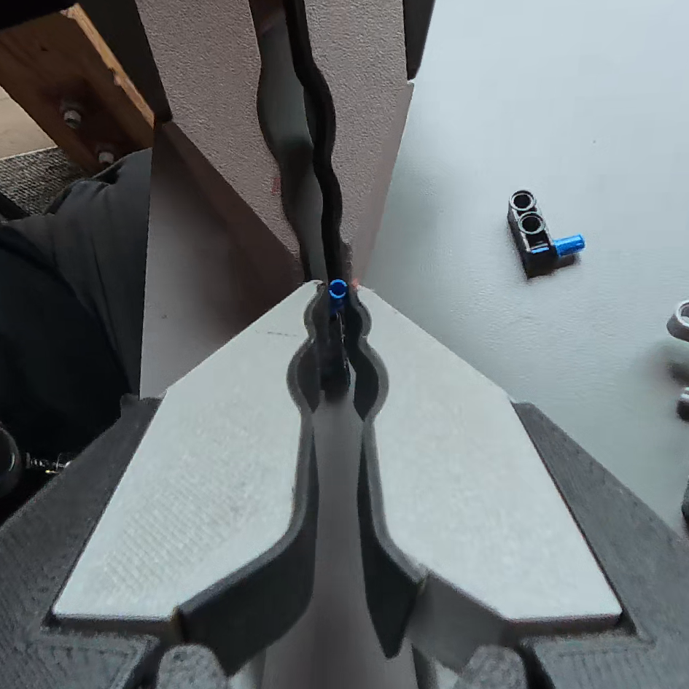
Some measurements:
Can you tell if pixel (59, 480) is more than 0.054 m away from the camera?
yep
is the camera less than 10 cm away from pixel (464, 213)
nope
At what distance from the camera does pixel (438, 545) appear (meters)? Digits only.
0.07
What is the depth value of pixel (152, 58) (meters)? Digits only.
0.13
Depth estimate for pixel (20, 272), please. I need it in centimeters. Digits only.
29
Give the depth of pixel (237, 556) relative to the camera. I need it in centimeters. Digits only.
7
